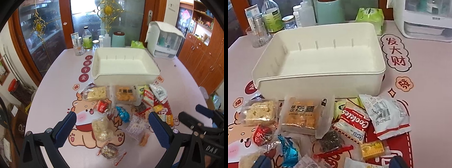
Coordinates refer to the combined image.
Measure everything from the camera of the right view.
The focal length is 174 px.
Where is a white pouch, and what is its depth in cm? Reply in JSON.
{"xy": [386, 115], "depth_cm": 31.4}
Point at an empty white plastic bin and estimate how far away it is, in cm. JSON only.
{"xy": [321, 82], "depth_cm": 37.0}
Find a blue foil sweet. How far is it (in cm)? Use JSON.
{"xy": [288, 150], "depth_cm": 31.4}
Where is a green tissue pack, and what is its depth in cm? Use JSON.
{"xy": [369, 18], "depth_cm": 54.6}
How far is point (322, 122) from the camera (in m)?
0.34
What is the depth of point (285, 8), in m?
0.68
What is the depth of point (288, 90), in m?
0.40
